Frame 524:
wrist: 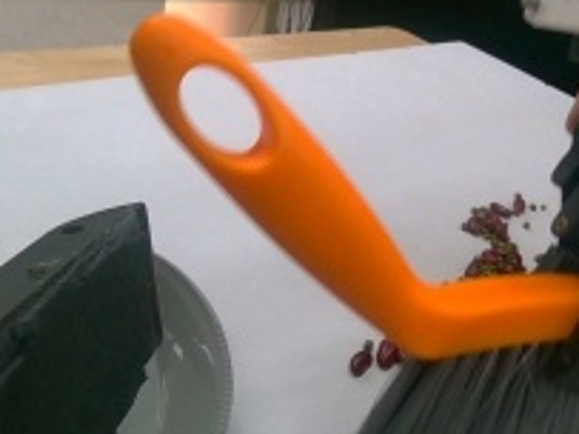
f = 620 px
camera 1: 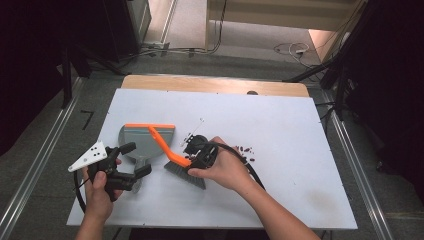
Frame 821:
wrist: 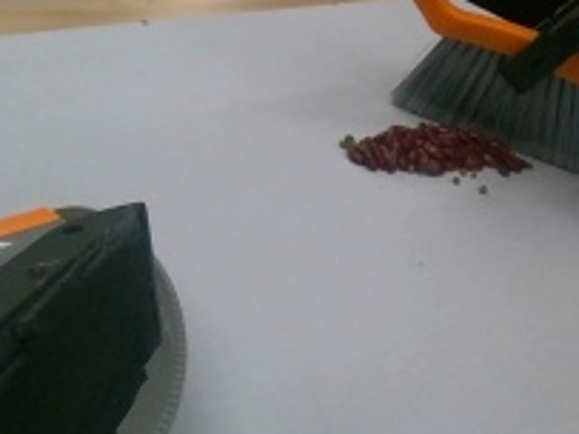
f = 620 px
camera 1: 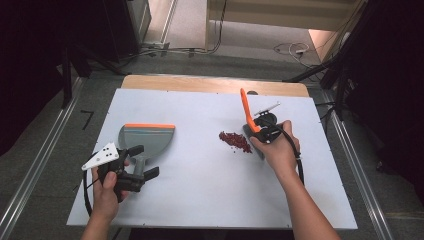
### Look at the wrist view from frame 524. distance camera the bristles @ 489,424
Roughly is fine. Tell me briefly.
The depth is 0.20 metres.

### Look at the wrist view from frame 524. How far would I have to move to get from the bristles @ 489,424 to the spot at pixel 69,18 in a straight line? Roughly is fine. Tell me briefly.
Estimated: 1.65 metres.

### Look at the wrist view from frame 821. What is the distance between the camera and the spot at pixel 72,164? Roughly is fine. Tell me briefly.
Its depth is about 0.32 metres.

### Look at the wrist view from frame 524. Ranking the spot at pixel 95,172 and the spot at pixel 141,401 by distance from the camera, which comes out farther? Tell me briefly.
The spot at pixel 95,172 is more distant.

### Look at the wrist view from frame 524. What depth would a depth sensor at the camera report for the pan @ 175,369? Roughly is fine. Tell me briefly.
The depth is 0.24 metres.

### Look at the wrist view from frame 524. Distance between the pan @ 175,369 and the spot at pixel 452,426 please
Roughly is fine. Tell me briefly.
It comes to 0.10 metres.

